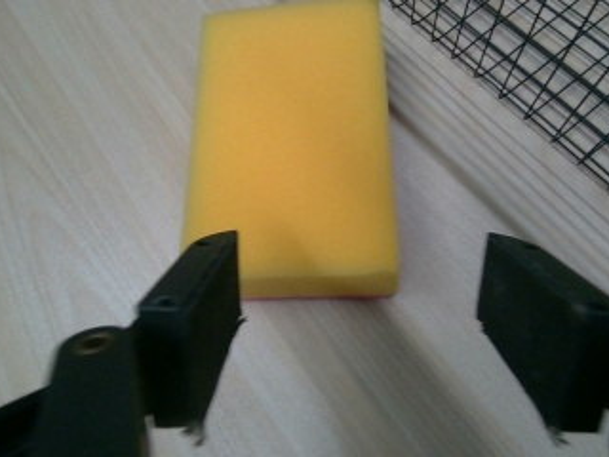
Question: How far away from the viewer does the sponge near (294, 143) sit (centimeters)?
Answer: 13.9

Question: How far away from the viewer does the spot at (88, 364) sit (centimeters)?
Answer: 6.0

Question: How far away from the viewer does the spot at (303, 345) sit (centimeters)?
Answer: 14.7

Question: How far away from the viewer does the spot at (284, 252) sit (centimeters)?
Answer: 12.9

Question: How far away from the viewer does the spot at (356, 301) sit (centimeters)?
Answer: 14.9

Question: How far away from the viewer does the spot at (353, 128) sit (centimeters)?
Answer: 13.8

